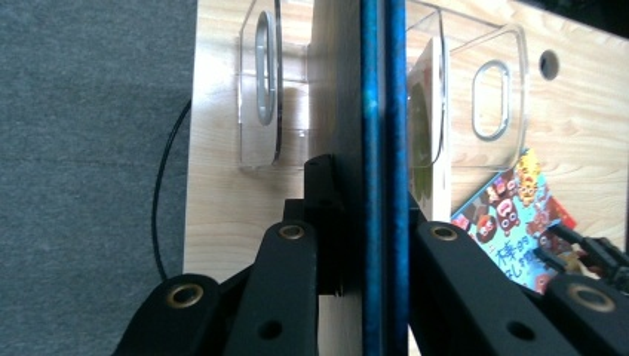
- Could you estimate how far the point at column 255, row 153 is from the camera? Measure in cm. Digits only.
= 31.5
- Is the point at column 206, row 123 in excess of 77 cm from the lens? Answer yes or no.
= No.
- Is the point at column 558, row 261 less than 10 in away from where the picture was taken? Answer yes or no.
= No.
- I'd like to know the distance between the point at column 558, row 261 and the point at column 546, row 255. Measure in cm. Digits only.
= 1.6
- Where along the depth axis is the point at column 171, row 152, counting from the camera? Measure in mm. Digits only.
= 902
